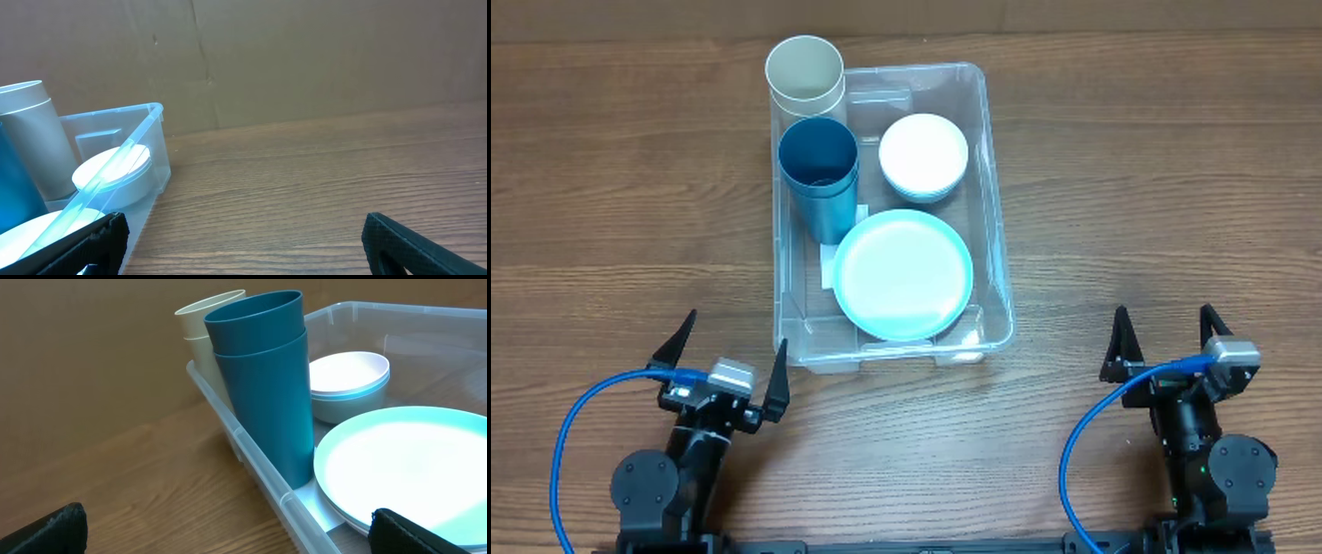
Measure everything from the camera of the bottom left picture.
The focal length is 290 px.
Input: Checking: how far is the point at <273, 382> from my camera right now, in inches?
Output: Roughly 9.8 inches from the viewpoint.
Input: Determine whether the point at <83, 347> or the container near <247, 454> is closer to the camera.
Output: The container near <247, 454>, it seems.
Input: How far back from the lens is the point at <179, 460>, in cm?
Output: It's about 45.0 centimetres away.
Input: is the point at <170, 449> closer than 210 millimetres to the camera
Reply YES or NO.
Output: NO.
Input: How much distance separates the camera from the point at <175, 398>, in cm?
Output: 60.9 centimetres or so.
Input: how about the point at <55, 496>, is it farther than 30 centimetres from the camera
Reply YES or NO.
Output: YES.
